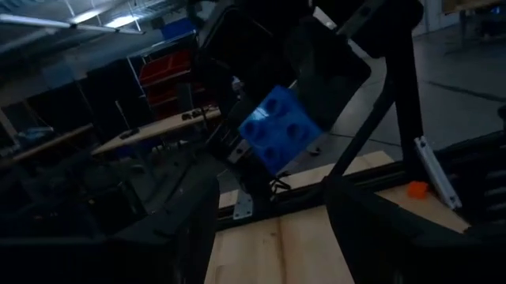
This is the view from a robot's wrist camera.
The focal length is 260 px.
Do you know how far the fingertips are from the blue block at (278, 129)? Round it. 3 cm
